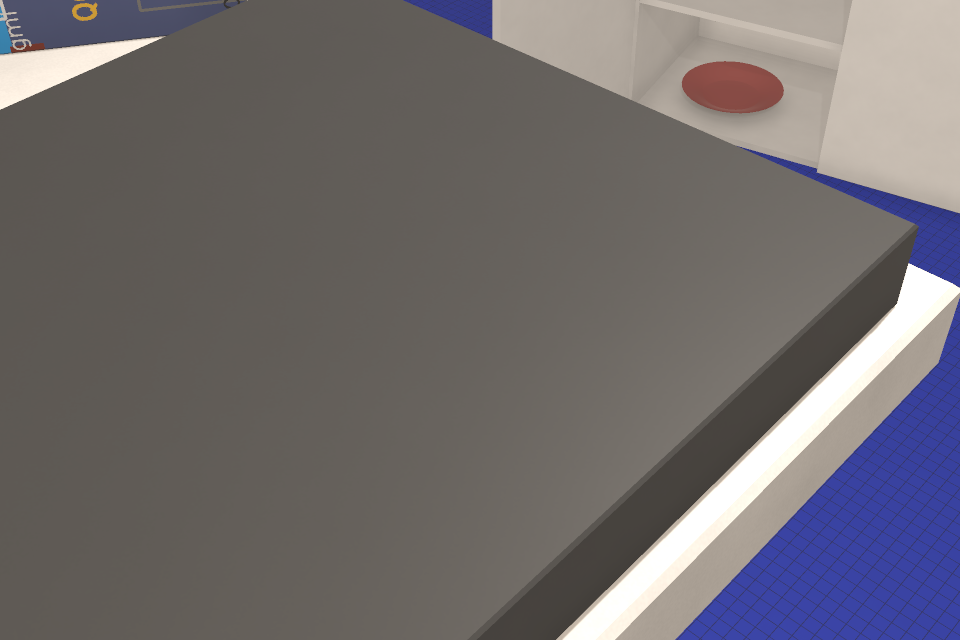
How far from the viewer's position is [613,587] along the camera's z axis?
0.24 metres

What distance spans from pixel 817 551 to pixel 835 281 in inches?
46.34

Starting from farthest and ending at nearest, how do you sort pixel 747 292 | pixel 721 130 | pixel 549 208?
pixel 721 130
pixel 549 208
pixel 747 292

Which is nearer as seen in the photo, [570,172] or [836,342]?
[836,342]

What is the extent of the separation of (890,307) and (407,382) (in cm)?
13.0

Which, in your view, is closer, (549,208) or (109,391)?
(109,391)

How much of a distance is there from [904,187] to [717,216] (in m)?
1.70

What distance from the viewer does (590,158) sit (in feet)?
1.02

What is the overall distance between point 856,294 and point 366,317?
112 mm

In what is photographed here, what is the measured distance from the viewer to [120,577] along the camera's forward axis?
21.5cm

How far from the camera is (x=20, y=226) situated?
293mm

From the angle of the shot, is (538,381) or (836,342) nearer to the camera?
(538,381)

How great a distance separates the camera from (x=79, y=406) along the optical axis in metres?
0.25

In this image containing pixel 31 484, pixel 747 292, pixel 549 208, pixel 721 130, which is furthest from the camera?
pixel 721 130

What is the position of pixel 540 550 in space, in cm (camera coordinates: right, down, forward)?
(1.1, 4.1, 21.8)

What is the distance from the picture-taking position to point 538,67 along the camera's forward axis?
0.35 m

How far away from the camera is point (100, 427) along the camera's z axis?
0.24 meters

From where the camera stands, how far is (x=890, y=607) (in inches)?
52.00

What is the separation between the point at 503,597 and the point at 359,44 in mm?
201

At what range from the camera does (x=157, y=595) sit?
212mm

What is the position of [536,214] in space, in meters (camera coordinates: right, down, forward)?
(0.014, -0.026, 0.294)

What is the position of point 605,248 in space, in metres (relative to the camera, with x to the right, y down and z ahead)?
(0.029, -0.017, 0.284)
